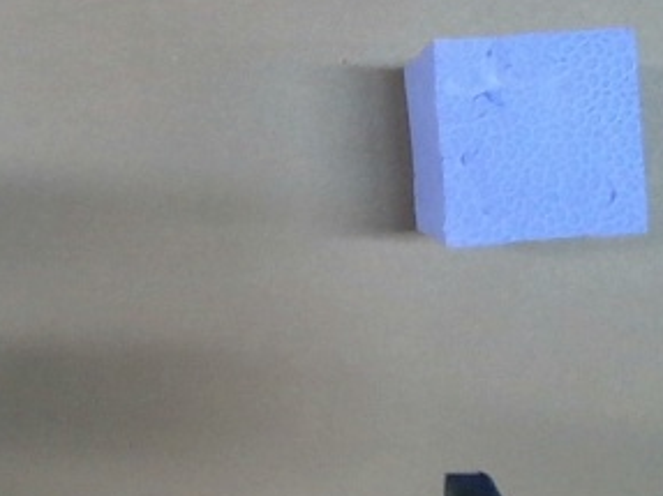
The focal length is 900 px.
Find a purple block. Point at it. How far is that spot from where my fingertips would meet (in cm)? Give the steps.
Where the fingertips would meet: pixel (184, 488), depth ≈ 16.4 cm
Purple block: pixel (527, 125), depth ≈ 26.0 cm
Forward = object depth - fingertip depth = 26.0 - 16.4 = 9.6 cm
Right of the fingertips ≈ 9.3 cm
Down from the fingertips ≈ -7.1 cm
Straight-line distance = sqrt(forward^2 + right^2 + down^2) = sqrt(9.6^2 + 9.3^2 + (-7.1)^2) = 15.1 cm
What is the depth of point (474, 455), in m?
0.320
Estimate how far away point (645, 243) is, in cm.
31.9
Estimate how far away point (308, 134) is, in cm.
32.4
